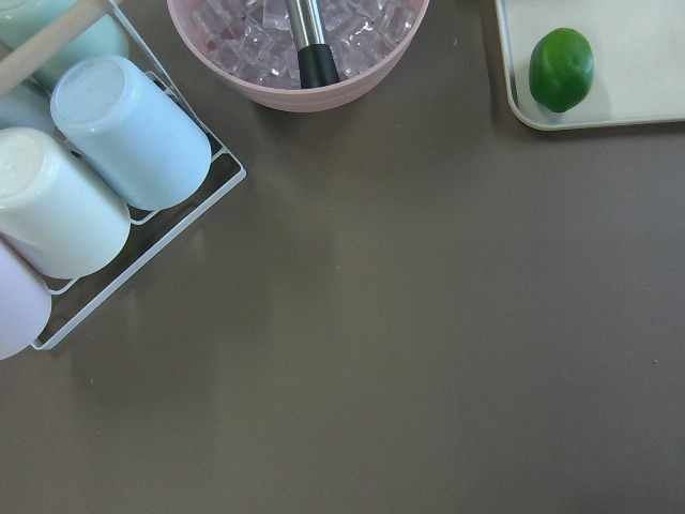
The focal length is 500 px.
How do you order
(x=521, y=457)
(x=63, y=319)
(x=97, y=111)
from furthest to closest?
(x=63, y=319)
(x=521, y=457)
(x=97, y=111)

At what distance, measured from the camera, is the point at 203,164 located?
34.2 cm

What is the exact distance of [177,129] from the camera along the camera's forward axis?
1.027 feet

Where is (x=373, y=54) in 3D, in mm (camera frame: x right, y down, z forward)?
(23, -159, 386)

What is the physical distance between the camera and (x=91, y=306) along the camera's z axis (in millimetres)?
417

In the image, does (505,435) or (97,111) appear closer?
(97,111)

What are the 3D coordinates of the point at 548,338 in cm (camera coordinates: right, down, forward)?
(16.7, 6.4, 40.5)

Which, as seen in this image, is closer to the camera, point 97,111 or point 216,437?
point 97,111

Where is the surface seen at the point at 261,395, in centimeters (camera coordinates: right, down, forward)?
(-6.6, 11.0, 40.2)

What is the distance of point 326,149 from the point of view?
439mm

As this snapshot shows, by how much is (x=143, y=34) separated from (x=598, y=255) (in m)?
0.45

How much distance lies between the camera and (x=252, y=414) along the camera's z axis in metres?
0.40

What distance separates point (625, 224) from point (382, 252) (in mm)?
207

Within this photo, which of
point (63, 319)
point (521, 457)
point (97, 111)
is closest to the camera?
point (97, 111)

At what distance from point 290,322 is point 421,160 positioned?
0.591ft

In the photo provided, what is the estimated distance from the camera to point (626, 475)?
0.38m

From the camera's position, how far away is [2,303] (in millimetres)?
296

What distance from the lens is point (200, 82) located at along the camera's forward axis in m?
0.45

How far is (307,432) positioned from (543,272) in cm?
23.3

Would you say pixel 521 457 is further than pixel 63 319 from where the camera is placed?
No

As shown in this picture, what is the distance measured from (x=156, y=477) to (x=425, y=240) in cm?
28.9

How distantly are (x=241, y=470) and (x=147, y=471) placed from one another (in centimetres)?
7.5

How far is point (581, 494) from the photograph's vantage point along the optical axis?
1.256 ft
